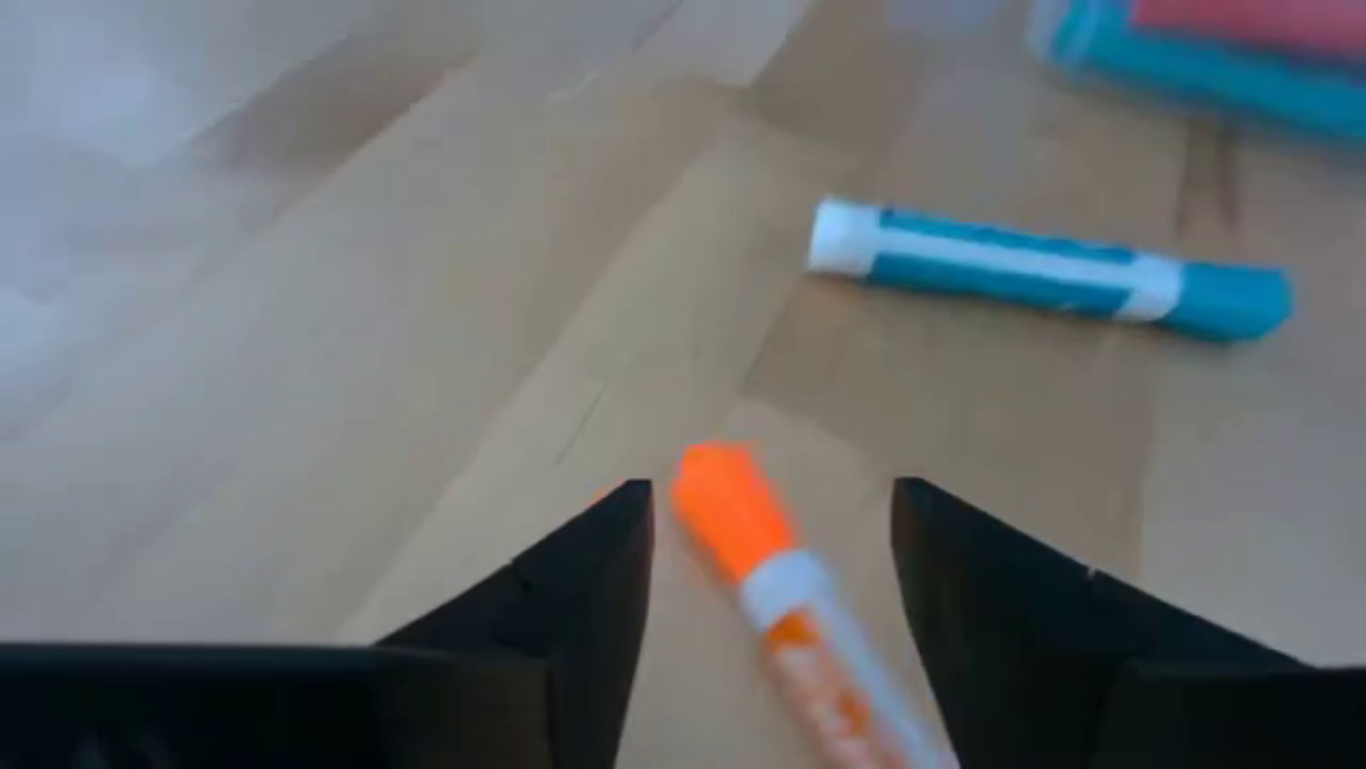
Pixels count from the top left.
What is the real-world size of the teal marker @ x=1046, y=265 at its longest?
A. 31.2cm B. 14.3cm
B.
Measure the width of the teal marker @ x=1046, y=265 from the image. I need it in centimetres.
2.0cm.
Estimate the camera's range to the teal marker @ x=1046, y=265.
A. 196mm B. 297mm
A.
